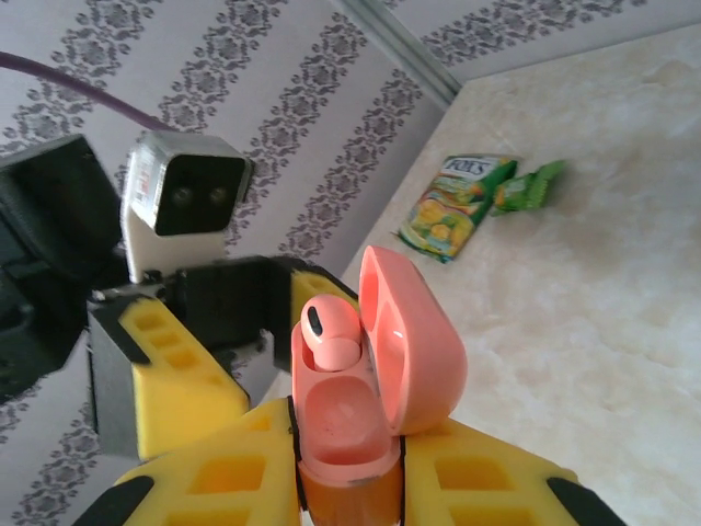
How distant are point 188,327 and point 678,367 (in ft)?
0.983

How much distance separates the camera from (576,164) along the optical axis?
1.426ft

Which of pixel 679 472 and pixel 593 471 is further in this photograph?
pixel 593 471

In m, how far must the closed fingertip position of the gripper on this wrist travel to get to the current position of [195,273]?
0.133

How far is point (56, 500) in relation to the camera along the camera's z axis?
0.694 metres

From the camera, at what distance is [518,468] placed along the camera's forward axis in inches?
2.62

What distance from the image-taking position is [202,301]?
7.98 inches

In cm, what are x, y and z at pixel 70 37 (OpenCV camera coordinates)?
(-37.3, -30.6, 56.8)

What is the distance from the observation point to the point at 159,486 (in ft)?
0.200

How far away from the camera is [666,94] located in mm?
390

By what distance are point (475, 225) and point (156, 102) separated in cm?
48.5

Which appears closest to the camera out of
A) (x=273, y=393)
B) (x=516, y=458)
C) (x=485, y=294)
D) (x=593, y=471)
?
(x=516, y=458)

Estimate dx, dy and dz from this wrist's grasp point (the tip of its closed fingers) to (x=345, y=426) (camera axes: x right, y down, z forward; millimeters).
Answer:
(-2, -5, -12)

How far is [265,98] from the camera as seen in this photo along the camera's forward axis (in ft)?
2.216

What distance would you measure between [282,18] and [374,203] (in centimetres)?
33.0

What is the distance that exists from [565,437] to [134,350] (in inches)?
11.68

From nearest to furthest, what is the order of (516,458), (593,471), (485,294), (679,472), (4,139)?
(516,458)
(679,472)
(593,471)
(485,294)
(4,139)

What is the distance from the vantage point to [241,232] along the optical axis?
28.08 inches

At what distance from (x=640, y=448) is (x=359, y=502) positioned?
0.907ft

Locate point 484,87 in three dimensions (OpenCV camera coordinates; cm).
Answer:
(20.9, -28.1, 66.8)

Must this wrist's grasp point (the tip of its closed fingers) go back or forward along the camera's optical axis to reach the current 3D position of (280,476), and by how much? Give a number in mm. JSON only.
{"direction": "back", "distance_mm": 29}

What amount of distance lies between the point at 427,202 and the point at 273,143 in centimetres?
28.4

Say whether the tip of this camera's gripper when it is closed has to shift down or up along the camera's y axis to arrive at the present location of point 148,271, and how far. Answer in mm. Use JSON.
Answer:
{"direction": "up", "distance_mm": 34}

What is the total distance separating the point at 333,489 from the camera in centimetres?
7.4

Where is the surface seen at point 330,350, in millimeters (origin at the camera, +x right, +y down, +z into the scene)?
(-5, 18, 97)

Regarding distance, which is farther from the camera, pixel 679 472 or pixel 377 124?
pixel 377 124

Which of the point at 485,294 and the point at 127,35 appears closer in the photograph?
the point at 485,294
